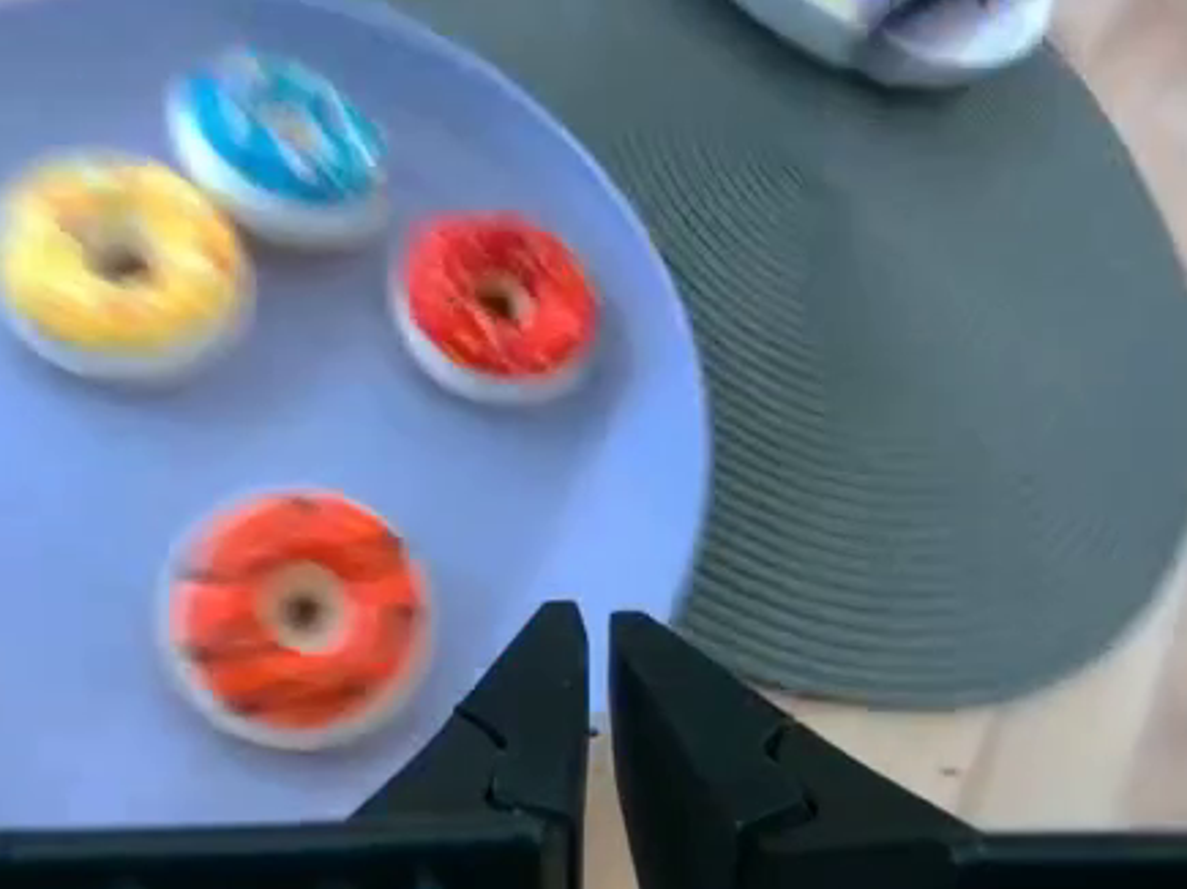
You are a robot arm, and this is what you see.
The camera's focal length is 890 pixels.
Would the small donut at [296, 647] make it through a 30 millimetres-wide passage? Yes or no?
no
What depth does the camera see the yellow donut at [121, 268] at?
186 millimetres
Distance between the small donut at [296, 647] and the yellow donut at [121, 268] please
89 millimetres
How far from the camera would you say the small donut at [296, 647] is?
176 millimetres
